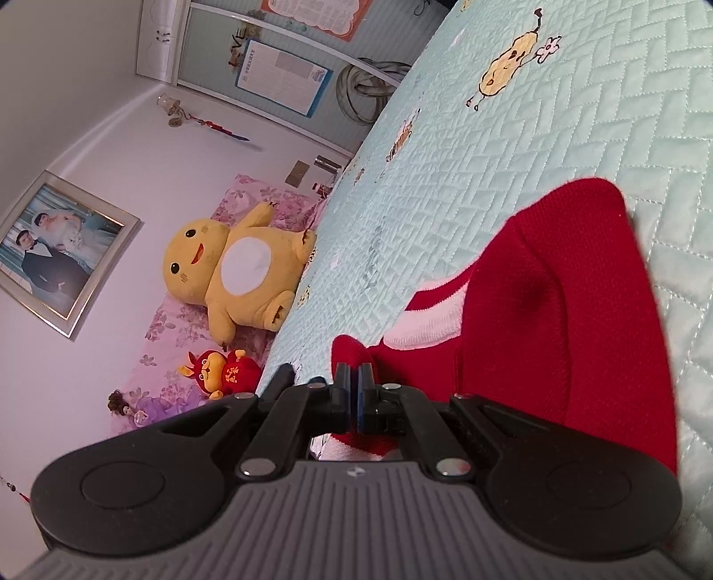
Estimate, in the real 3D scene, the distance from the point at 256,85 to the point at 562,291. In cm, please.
246.2 cm
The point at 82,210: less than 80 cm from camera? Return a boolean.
False
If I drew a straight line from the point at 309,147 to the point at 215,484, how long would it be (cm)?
243.9 cm
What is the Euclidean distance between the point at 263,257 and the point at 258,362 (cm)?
39.3 cm
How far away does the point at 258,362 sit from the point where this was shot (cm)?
119.8 cm
